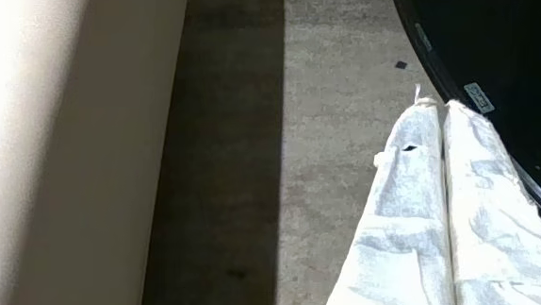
Compute the depth of the surface at (322, 282) in camera coordinates. A rough figure will do.
Answer:
About 783 millimeters.
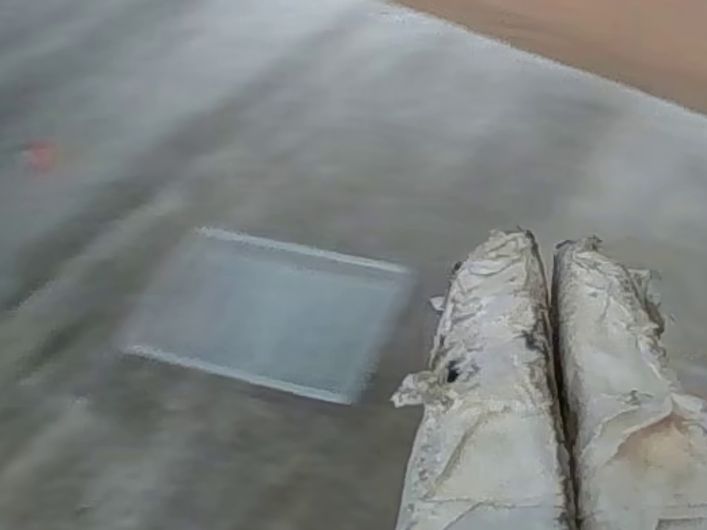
Compute the depth of the surface at (424, 156) in camera coordinates. A rough figure will do.
Answer:
About 1107 millimeters.
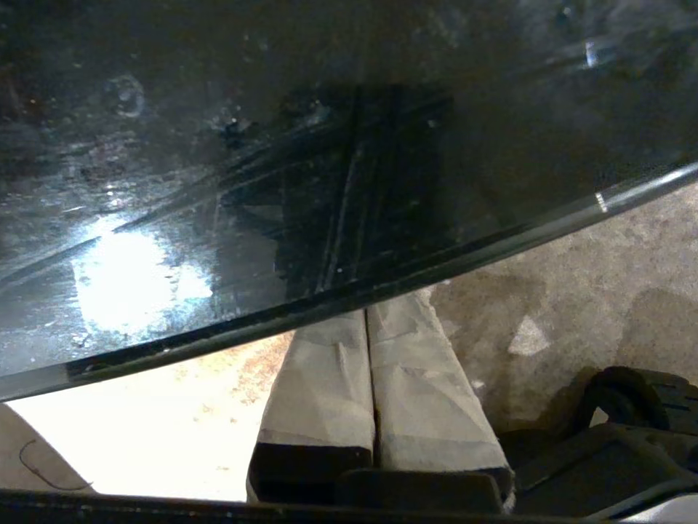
Compute the depth of the surface at (595, 307) in camera coordinates. A rough figure will do.
Answer:
About 535 millimeters.
